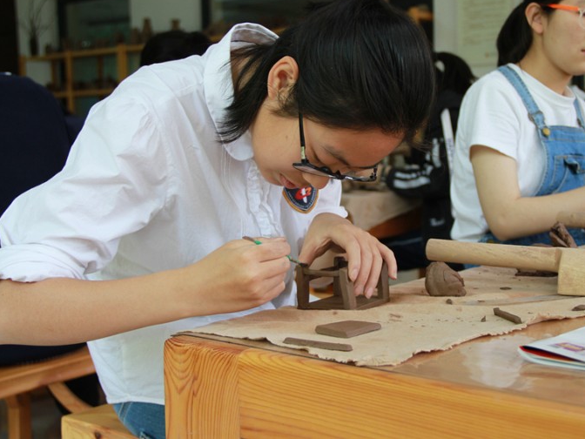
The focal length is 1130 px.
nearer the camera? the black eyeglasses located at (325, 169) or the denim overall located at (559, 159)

black eyeglasses

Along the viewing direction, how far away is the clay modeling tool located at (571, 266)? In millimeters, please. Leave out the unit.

1537

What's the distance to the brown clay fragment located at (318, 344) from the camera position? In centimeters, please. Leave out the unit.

127.3

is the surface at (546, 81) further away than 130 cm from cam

yep

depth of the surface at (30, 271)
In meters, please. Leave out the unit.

1.370

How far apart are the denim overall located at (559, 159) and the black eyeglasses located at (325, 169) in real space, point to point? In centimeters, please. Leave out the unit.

84.6

